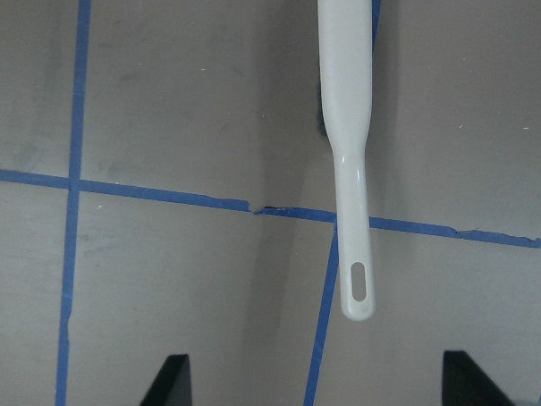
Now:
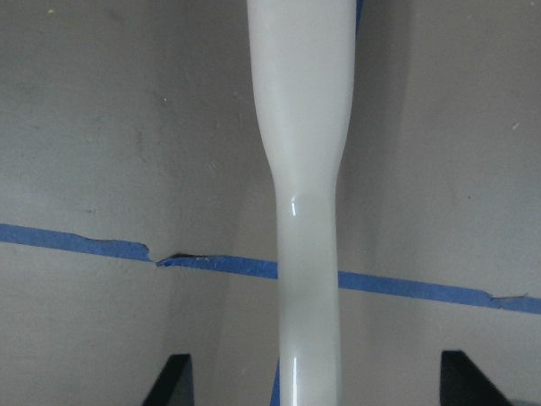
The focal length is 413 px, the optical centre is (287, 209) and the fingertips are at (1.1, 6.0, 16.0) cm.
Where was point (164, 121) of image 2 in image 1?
[262, 127]
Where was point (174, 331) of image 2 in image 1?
[263, 256]
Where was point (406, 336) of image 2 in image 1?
[405, 257]
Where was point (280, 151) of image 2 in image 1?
[335, 130]
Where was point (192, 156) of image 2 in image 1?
[277, 147]
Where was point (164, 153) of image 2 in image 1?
[261, 146]
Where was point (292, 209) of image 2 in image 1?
[343, 164]
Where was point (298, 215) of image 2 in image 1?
[346, 167]
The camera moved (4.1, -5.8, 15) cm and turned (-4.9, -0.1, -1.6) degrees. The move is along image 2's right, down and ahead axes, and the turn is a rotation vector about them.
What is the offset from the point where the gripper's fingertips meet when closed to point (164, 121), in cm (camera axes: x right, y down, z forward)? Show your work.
Match in image 1: (262, 127)
Lens distortion: small
With the camera's turn undone = (262, 127) rotated by (4.9, 0.1, 1.6) degrees = (265, 89)
Disparity in x = 265 − 164 = 101 px
Pixels from centre = 265 − 287 = -22 px
Depth = (focal length × move right − pixels from centre × move ahead) ÷ disparity = (413 × 4.1 − (-22) × 15) ÷ 101 = (1693.3 − (-330)) ÷ 101 = 2023.3 ÷ 101 = 20.0 cm
Right of the camera = (x − centre x) × depth ÷ focal length = (164 − 287) × 20.0 ÷ 413 = -6.0 cm
Down from the camera = (y − centre y) × depth ÷ focal length = (121 − 209) × 20.0 ÷ 413 = -4.3 cm
Offset = (right, down, depth) − fingertips = (-6.0, -4.3, 20.0) − (1.1, 6.0, 16.0) = (-7.1, -10.3, 4.0) cm
Between the fingers? no
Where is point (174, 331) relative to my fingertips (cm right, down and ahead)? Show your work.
Match in image 1: (263, 256)
Lens distortion: small
With the camera's turn undone = (263, 256) rotated by (4.9, 0.1, 1.6) degrees = (263, 220)
Disparity in y = 220 − 331 = -111 px
Pixels from centre = 220 − 209 = 11 px
Depth = (focal length × move down − pixels from centre × move ahead) ÷ disparity = (413 × (-5.8) − 11 × 15) ÷ (-111) = (-2395.4 − 165) ÷ (-111) = -2560.4 ÷ (-111) = 23.1 cm
Right of the camera = (x − centre x) × depth ÷ focal length = (174 − 287) × 23.1 ÷ 413 = -6.3 cm
Down from the camera = (y − centre y) × depth ÷ focal length = (331 − 209) × 23.1 ÷ 413 = 6.8 cm
Offset = (right, down, depth) − fingertips = (-6.3, 6.8, 23.1) − (1.1, 6.0, 16.0) = (-7.4, 0.8, 7.1) cm
Between the fingers? no
